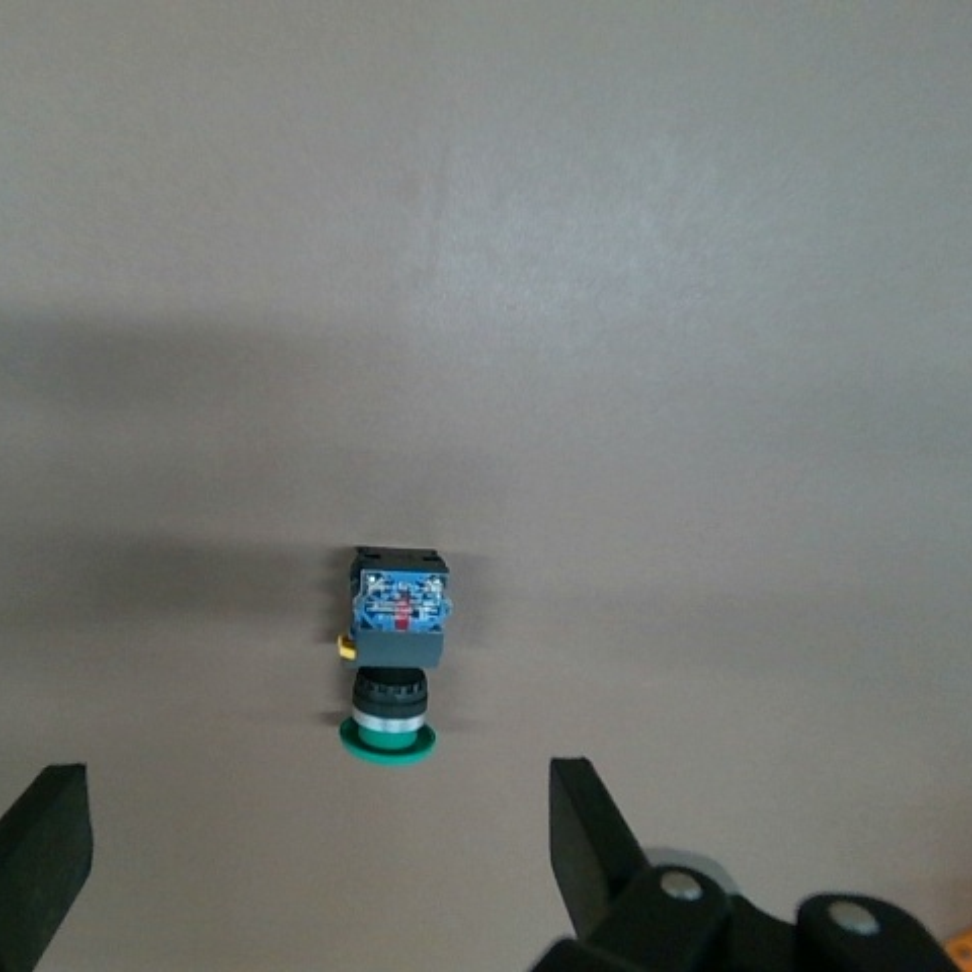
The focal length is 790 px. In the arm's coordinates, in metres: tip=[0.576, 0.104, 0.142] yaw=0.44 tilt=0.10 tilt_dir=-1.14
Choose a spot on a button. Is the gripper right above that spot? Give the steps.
Button: at (393, 628)
Where the gripper would land: (340, 560)
Gap right in the image ≈ 0.020 m
Gap up in the image ≈ -0.017 m
Image right, in the arm's axes = (cos(yaw), sin(yaw)) = (cos(0.44), sin(0.44)) = (0.905, 0.426)
Image up, in the arm's axes = (-sin(yaw), cos(yaw)) = (-0.426, 0.905)
Move = gap right · image right + gap up · image up = 0.020 · (0.905, 0.426) + (-0.017) · (-0.426, 0.905) = (0.025, -0.007) m
Target = tip + move = (0.576, 0.104) + (0.025, -0.007) = (0.601, 0.097) m
Distance to move = √(0.025² + (-0.007)²) = 0.026 m
Lined up (within 0.02 m)? 0.026 ≥ 0.02, so no
